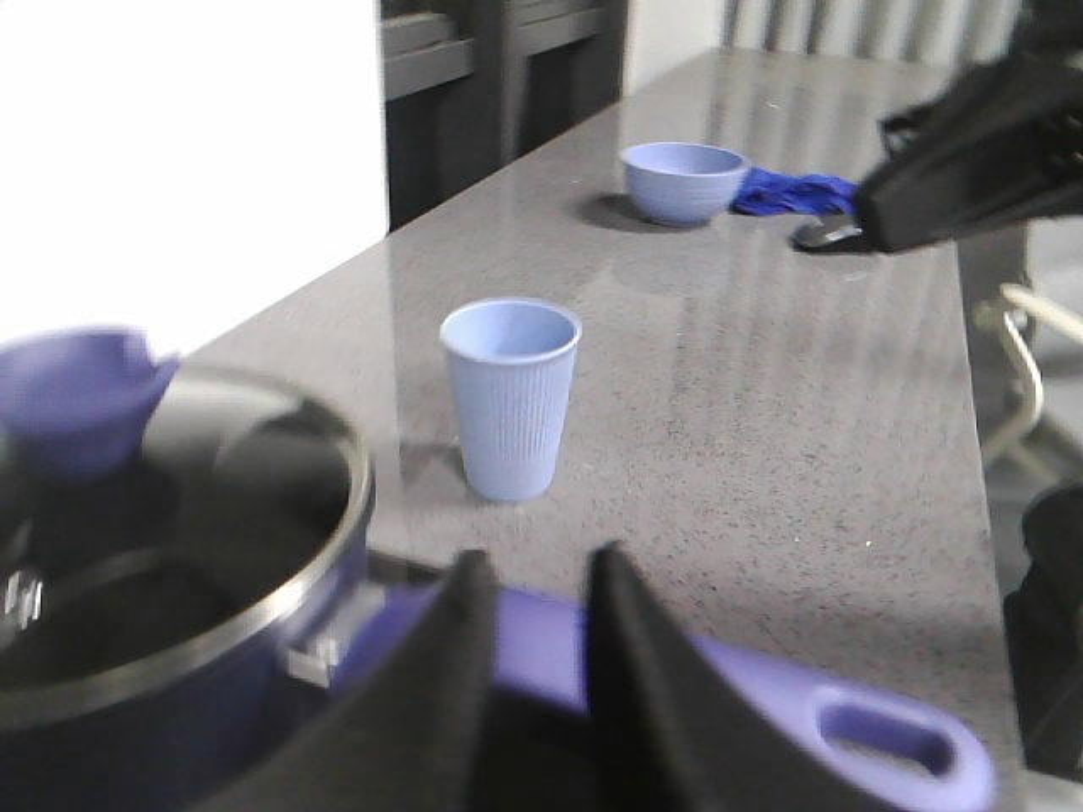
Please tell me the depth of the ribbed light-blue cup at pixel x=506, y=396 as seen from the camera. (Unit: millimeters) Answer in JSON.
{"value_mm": 479}
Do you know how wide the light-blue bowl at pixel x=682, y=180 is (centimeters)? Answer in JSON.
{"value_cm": 13.5}
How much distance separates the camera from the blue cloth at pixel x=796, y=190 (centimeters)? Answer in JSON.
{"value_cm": 107.6}
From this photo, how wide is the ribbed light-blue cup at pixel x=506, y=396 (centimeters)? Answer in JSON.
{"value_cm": 6.9}
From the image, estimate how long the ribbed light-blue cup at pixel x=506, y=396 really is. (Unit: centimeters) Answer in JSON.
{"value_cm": 12.7}
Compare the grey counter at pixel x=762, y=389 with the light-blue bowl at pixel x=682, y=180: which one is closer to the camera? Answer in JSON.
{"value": "grey counter"}
